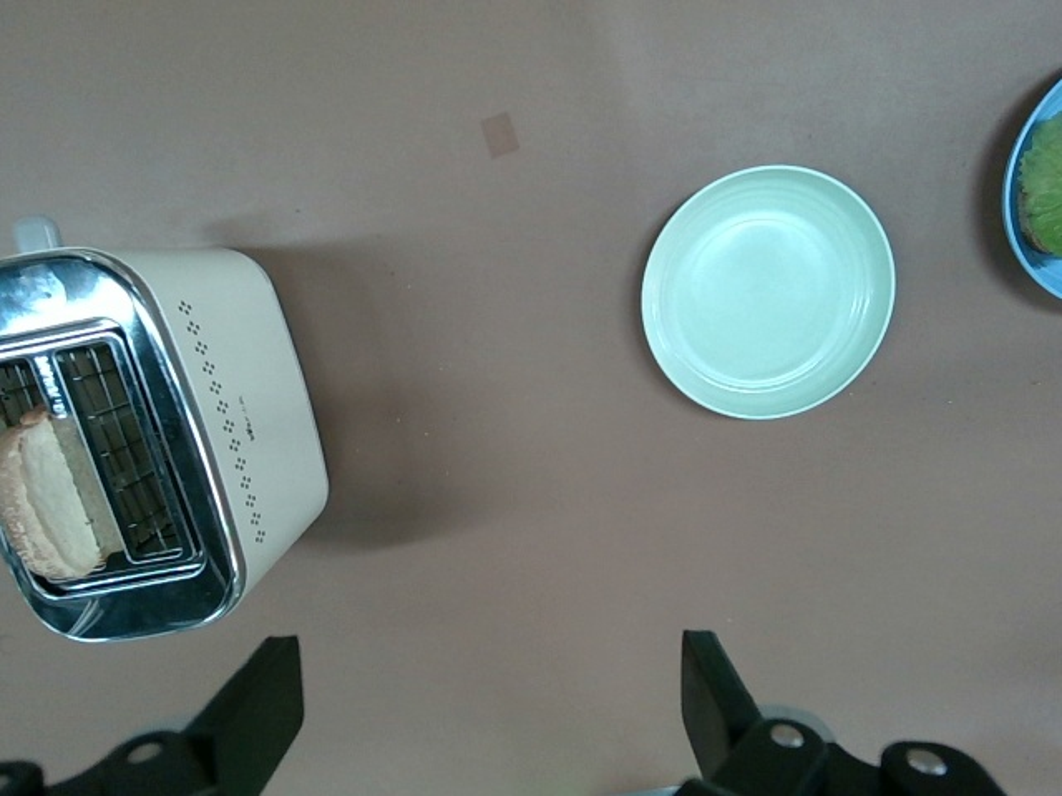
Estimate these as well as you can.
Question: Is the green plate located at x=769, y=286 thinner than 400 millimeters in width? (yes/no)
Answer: Yes

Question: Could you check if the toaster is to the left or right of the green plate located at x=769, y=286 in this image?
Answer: left

